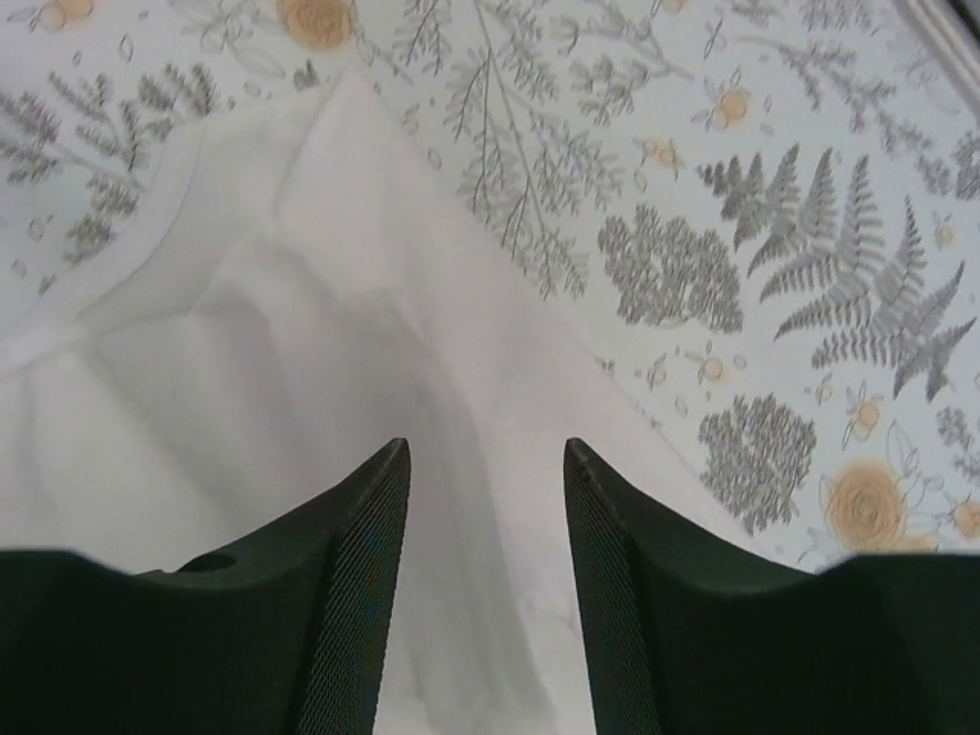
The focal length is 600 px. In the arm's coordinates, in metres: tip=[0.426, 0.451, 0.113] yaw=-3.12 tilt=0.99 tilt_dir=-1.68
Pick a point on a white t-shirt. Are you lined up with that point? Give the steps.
White t-shirt: pixel (308, 307)
Going straight down, the gripper lands at: (444, 447)
Error right in the image ≈ -0.053 m
Error up in the image ≈ 0.054 m
Image right, in the arm's axes = (cos(yaw), sin(yaw)) = (cos(-3.12), sin(-3.12)) = (-1.000, -0.022)
Image up, in the arm's axes = (-sin(yaw), cos(yaw)) = (0.022, -1.000)
Move = error right × image right + error up × image up = -0.053 × (-1.000, -0.022) + 0.054 × (0.022, -1.000) = (0.054, -0.053) m
New position = tip + move = (0.426, 0.451) + (0.054, -0.053) = (0.480, 0.398) m
Length of the move = √(0.054² + (-0.053)²) = 0.076 m
Lined up (within 0.02 m)? 0.076 ≥ 0.02, so no
